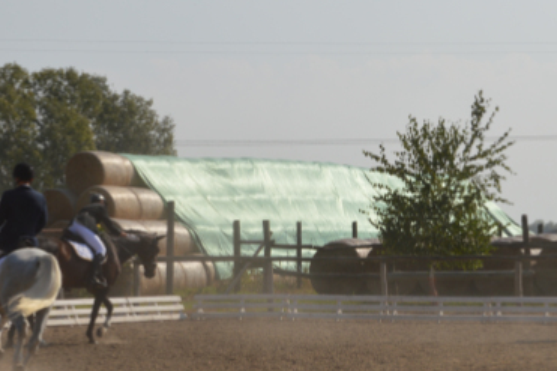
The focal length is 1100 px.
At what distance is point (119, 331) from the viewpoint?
67.9 feet

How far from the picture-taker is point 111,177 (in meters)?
42.4

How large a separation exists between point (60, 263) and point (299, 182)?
3629cm

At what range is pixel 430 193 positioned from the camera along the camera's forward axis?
27.7 m

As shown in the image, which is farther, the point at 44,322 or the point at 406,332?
the point at 406,332

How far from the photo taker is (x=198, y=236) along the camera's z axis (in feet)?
147

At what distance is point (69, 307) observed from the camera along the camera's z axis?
22.7m

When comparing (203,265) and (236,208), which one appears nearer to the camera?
(203,265)

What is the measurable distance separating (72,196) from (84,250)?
24.7 metres

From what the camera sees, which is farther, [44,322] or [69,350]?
[69,350]

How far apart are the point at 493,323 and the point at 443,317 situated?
1.37m

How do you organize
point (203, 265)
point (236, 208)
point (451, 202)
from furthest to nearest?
point (236, 208), point (203, 265), point (451, 202)

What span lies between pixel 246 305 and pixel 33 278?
13.5 m

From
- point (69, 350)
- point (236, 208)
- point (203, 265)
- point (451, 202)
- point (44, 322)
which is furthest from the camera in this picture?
point (236, 208)

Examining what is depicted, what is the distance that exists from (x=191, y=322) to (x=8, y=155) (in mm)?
45034

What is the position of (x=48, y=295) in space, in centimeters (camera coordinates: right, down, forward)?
(-257, 123, 1245)

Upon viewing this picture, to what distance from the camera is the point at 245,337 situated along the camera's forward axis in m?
19.4

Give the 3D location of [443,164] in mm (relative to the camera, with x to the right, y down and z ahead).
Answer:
(4162, -529, 27653)

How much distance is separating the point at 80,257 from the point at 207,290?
1936 cm

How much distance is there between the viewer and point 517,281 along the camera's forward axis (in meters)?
23.3

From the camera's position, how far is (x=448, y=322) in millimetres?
22125

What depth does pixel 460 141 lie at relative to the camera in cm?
2775

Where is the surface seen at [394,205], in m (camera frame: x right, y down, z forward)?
(2.96, 0.50, 28.17)
